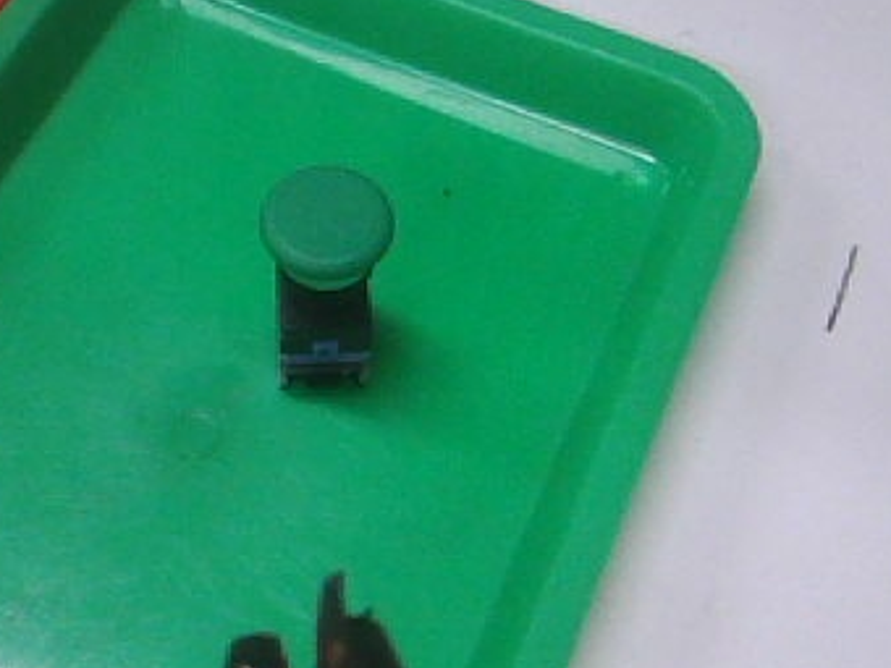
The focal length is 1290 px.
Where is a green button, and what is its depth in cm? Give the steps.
Location: (328, 223)
Edge pixels: (263, 229), (391, 229)
Span in pixels = 391 − 263 = 128 px
Real span ≈ 3.6 cm
Distance = focal length × real span ÷ span in pixels = 1290 × 3.6 ÷ 128 = 36.3 cm
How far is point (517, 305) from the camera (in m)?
0.437
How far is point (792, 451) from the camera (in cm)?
41.5
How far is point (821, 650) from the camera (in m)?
0.386
